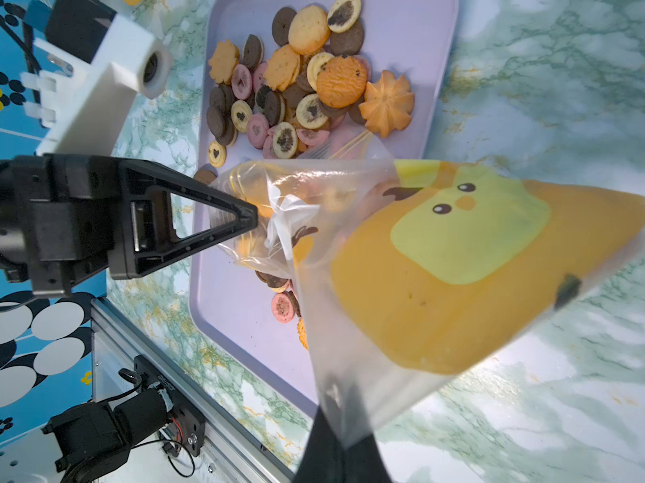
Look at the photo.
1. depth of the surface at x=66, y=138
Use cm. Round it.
15cm
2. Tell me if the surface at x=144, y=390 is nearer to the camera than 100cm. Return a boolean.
true
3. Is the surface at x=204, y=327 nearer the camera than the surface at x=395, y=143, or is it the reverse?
the surface at x=395, y=143
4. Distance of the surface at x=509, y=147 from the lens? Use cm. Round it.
18cm
